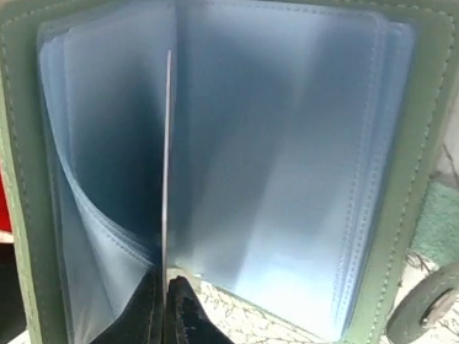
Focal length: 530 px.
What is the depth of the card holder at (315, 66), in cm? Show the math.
Real size ≈ 10.0 cm
Edge pixels: (4, 177), (436, 154)
Size in the image = √((436 - 4)² + (177 - 154)²) = 433 px
Depth = focal length · real size / size in the image = 530 · 10.0 / 433 = 12.2 cm
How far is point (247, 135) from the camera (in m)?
0.15
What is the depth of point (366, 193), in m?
0.14
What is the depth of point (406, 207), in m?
0.13
